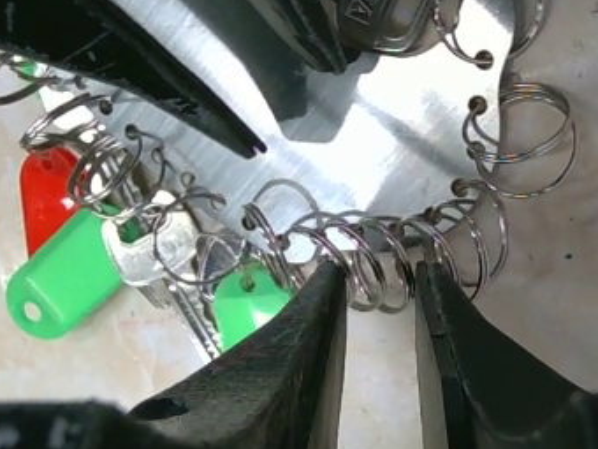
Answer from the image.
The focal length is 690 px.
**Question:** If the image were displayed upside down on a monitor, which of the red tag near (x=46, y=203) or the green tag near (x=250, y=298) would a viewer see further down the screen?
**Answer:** the red tag

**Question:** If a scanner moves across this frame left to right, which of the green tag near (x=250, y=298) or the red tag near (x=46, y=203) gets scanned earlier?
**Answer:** the red tag

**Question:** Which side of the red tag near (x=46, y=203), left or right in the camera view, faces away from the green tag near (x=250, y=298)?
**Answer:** left

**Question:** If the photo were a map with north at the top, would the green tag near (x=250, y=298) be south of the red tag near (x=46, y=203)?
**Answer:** yes

